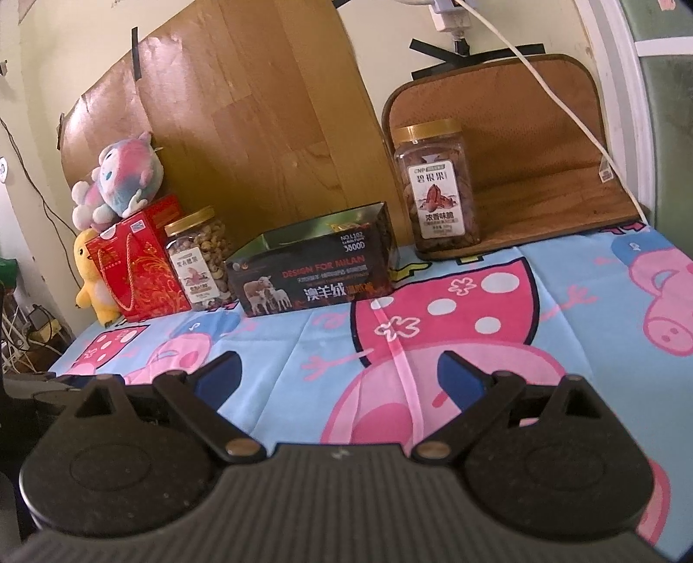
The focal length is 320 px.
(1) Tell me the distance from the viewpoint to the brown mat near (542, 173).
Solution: 0.422 metres
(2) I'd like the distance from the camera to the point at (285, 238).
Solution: 0.487 metres
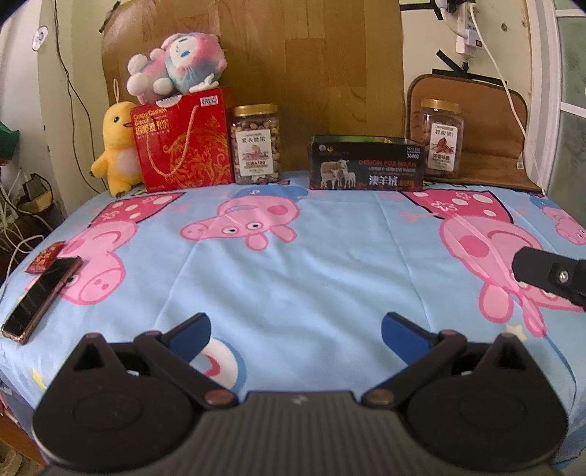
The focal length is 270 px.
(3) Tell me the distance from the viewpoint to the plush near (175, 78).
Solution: 0.417 metres
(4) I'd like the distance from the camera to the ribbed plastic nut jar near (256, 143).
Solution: 0.472 metres
